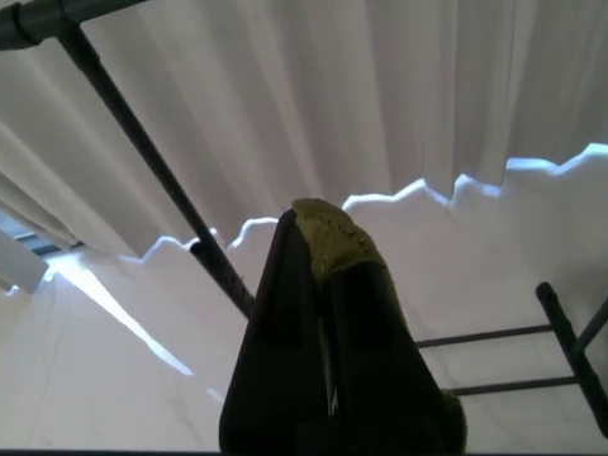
**Compare the depth of point (462, 257) and point (41, 269); which is closer to the camera?**
Point (462, 257)

**Please tell me the depth of point (333, 86) as seen from the camera.**
3.9 ft

**Find the distance between point (376, 103) and the camera.**
4.0 ft

**Point (48, 422) from point (589, 222), distance?**
6.1 ft

**From where the camera sits, does point (450, 22) lie nearer than point (589, 222)? Write 1 for yes and 0 for no.**
1

**Estimate how far from the lens point (48, 422) is.**
4.3 ft

